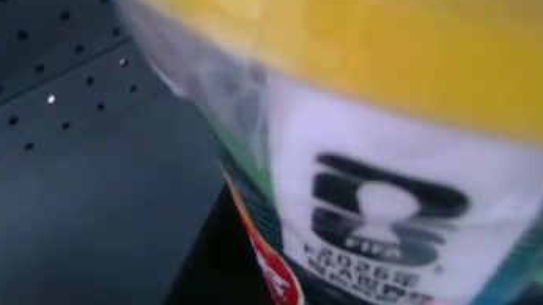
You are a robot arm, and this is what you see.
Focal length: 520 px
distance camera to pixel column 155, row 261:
31.1 centimeters
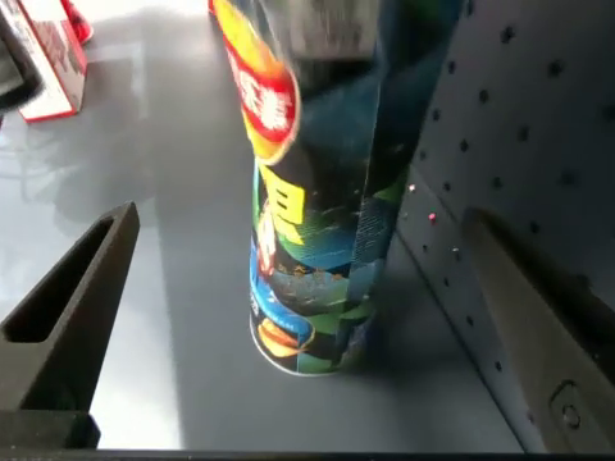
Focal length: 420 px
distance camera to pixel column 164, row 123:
37.2 centimeters
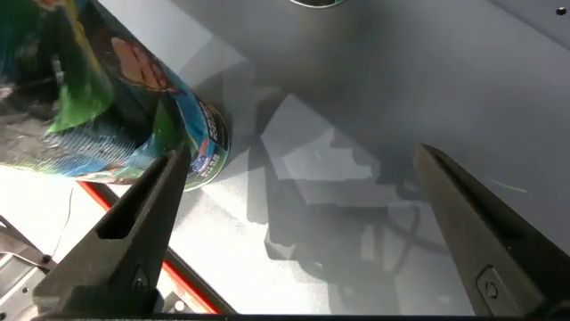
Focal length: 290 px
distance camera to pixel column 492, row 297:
7.6 centimeters
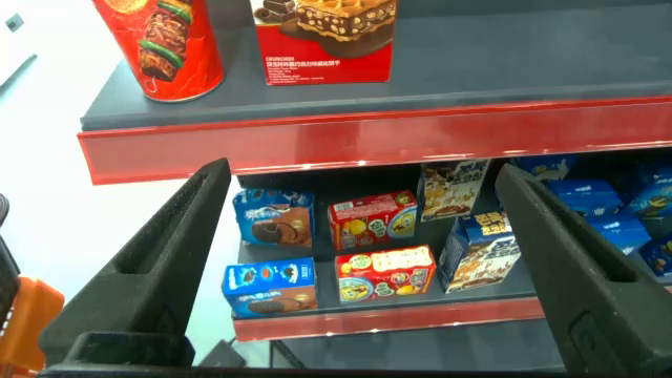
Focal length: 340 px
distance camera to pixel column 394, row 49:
28.0 centimeters
